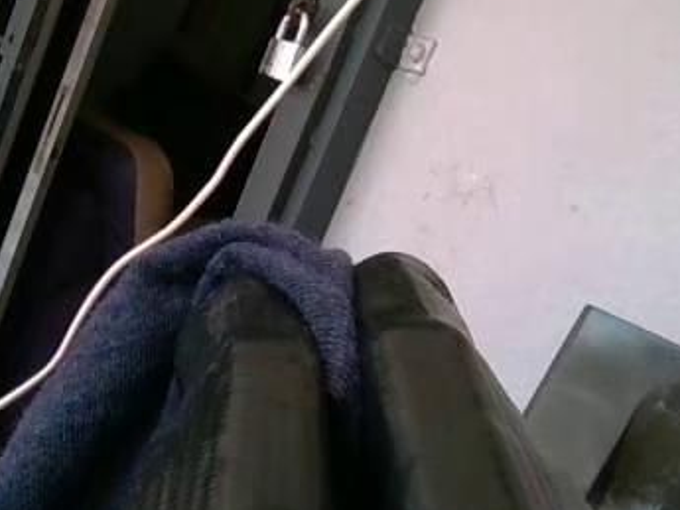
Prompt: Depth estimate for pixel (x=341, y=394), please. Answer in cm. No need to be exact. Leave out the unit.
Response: 8

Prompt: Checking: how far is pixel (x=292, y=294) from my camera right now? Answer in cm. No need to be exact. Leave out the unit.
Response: 9

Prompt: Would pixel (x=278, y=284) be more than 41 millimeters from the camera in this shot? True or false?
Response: true

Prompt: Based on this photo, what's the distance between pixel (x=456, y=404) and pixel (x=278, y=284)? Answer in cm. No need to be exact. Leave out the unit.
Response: 3

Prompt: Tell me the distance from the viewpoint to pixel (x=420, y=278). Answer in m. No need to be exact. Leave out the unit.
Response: 0.09

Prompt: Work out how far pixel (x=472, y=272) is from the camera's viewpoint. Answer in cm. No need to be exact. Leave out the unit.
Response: 71

